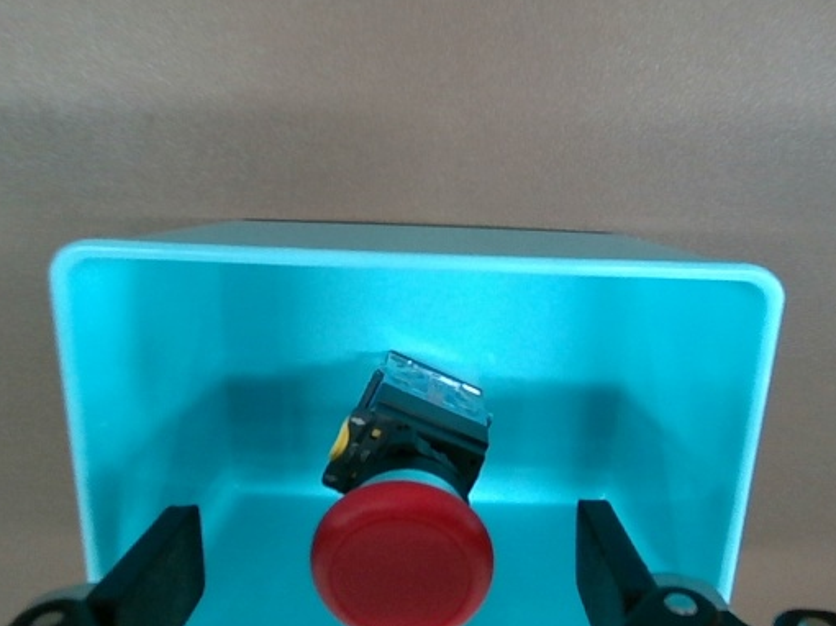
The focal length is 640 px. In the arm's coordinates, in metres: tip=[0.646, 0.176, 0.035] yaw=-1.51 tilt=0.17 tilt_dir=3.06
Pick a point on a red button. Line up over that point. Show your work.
Red button: pixel (402, 566)
Spot straight below the gripper: (393, 517)
Error right in the picture ≈ 0.006 m
Error up in the picture ≈ 0.013 m, after correcting for the viewing angle (in raw pixels, the point is below the landing spot)
Picture right, in the arm's axes = (cos(yaw), sin(yaw)) = (cos(-1.51), sin(-1.51)) = (0.061, -0.998)
Picture up, in the arm's axes = (-sin(yaw), cos(yaw)) = (0.998, 0.061)
Move = error right × picture right + error up × picture up = 0.006 × (0.061, -0.998) + 0.013 × (0.998, 0.061) = (0.013, -0.005) m
New position = tip + move = (0.646, 0.176) + (0.013, -0.005) = (0.659, 0.171) m
Length of the move = √(0.013² + (-0.005)²) = 0.014 m
Lined up before moving (within 0.02 m)? 0.014 < 0.02, so yes
